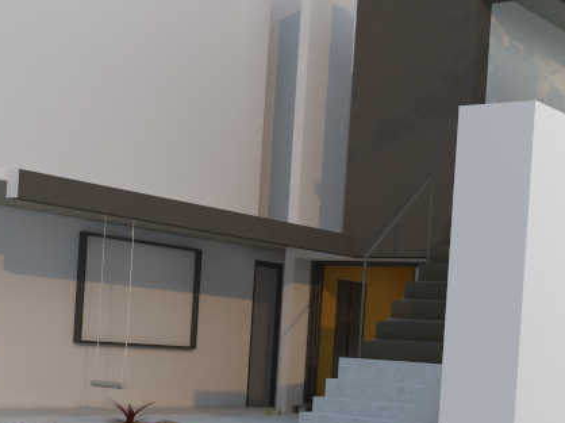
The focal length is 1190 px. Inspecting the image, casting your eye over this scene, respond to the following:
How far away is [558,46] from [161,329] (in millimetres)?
6335

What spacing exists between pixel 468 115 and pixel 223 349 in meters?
9.54

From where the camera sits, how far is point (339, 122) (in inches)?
655

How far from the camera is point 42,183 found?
11156mm

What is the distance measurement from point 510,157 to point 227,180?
9.62 m

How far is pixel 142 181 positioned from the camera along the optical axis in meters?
14.9

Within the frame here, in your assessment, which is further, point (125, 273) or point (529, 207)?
point (125, 273)

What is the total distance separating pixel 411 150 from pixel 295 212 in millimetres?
2108

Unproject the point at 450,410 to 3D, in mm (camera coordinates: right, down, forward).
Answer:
(953, 1120, 6660)

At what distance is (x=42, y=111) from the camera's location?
45.0 feet

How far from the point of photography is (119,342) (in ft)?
47.0

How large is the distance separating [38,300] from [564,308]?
7.98 meters

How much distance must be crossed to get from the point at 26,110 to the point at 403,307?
466 centimetres

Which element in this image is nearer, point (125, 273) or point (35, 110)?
point (35, 110)

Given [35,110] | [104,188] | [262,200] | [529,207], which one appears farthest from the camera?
[262,200]

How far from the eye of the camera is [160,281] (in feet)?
49.2

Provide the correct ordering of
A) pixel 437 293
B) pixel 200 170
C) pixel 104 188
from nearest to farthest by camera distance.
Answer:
pixel 104 188 → pixel 437 293 → pixel 200 170

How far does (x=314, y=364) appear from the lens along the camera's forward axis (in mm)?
16020

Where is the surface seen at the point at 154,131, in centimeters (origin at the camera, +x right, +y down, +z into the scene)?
(-155, -96, 1505)

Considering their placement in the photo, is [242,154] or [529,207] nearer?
[529,207]

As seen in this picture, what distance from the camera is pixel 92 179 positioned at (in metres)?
14.2

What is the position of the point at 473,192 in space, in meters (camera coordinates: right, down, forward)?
(1.08, -0.11, 6.76)

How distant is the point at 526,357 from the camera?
6.51 meters
